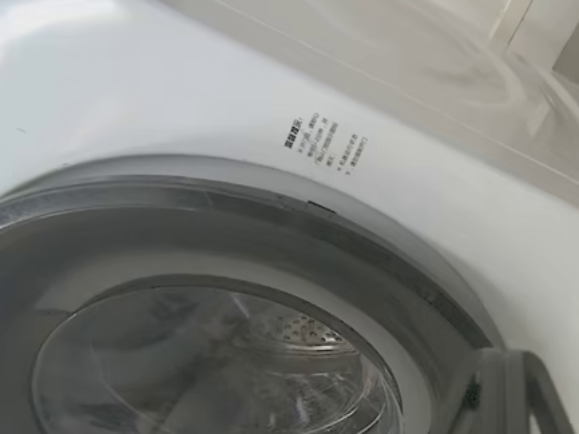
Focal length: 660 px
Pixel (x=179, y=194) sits 374 millimetres from the camera.
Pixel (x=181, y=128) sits 402 millimetres from the camera.
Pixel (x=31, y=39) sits 392 millimetres from the camera.
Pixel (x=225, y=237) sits 384 millimetres from the camera.
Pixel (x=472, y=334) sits 398 millimetres from the camera.
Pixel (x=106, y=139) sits 413 millimetres from the camera.
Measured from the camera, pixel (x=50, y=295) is 458 millimetres away.
